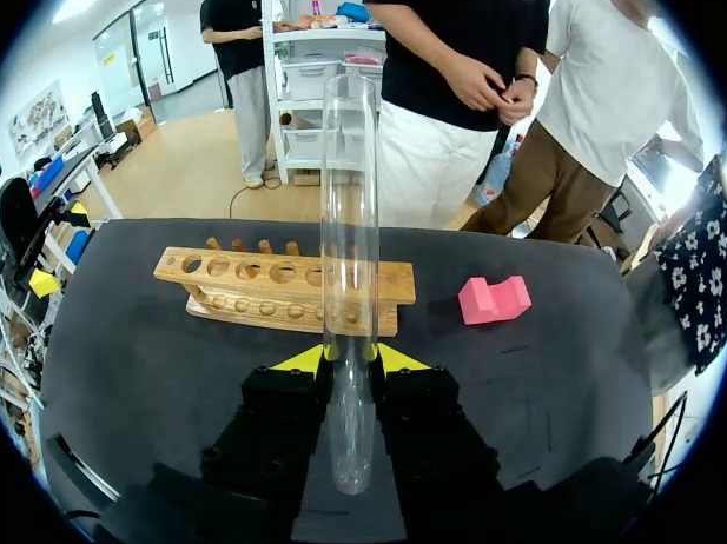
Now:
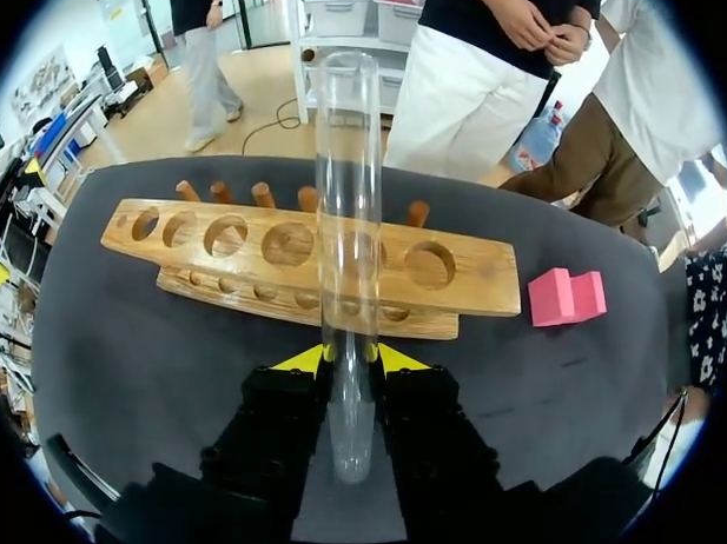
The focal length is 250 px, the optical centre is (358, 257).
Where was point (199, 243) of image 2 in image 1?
[232, 273]
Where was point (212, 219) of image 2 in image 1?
[239, 260]
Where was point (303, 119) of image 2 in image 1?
[283, 179]
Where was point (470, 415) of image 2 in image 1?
hidden
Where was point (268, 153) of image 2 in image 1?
[252, 213]
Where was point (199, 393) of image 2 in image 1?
[218, 386]
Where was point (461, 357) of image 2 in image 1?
[405, 348]
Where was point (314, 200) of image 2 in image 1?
[295, 249]
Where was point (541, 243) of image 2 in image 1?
[471, 264]
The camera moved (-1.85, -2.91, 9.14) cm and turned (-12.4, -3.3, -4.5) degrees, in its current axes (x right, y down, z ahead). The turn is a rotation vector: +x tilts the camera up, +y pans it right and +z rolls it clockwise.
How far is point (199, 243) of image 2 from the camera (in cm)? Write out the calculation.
Match in image 1: (232, 273)
Lens distortion: too large to triangulate
Depth by eye: about 9.7 cm
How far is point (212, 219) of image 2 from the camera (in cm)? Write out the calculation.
Match in image 1: (239, 260)
Lens distortion: too large to triangulate
Depth by eye: about 10.2 cm
